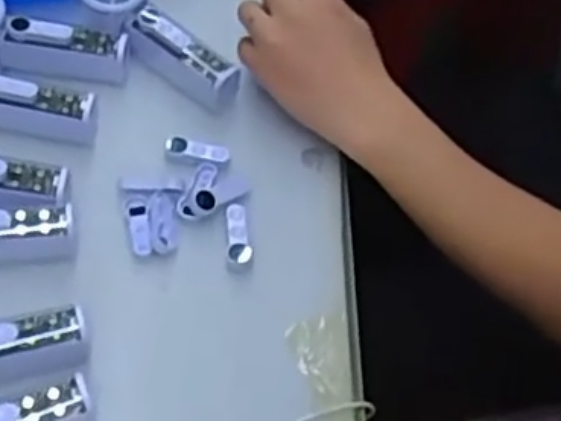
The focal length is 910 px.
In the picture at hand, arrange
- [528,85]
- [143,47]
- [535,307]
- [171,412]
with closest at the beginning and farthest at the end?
1. [171,412]
2. [535,307]
3. [143,47]
4. [528,85]

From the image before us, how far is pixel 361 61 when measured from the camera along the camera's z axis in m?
0.667

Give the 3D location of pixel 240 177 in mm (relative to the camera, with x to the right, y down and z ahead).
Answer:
(-30, -25, 681)

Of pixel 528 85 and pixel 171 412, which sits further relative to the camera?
pixel 528 85

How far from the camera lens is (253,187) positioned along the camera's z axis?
67.8 centimetres

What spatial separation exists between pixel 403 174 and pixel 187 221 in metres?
0.159

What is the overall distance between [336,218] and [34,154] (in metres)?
0.242

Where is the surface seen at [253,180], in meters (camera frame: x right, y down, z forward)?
(-0.021, -0.023, 0.681)

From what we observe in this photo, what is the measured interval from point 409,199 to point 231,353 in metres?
0.171

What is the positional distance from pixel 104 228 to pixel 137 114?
0.111m

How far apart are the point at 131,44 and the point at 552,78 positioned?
423mm

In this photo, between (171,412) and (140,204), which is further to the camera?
(140,204)

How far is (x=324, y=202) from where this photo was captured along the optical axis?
2.254 ft

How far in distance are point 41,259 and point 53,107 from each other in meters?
0.122

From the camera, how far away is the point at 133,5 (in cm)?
71.9

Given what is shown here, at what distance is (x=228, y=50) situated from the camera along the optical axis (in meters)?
0.890

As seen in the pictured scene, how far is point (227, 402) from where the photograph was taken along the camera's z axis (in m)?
0.601

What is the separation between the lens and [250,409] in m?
0.598

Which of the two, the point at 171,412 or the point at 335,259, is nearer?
the point at 171,412

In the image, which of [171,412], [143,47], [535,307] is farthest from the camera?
[143,47]

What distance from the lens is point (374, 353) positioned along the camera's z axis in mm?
808

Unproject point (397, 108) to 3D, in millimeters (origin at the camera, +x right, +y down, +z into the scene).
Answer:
(84, -73, 661)

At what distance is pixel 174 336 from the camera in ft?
2.022
